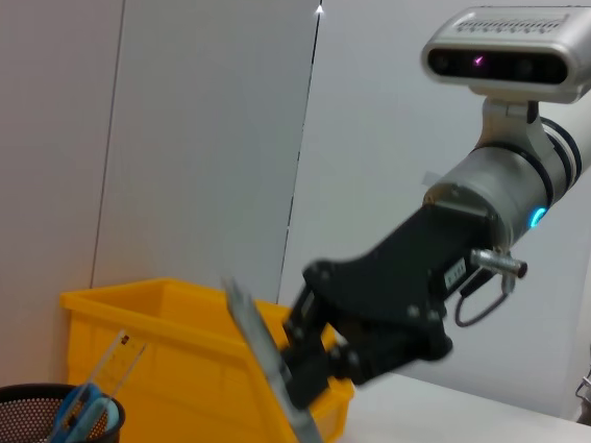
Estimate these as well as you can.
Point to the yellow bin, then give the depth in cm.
column 175, row 363, 48 centimeters
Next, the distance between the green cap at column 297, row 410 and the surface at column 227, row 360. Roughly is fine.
Not in frame
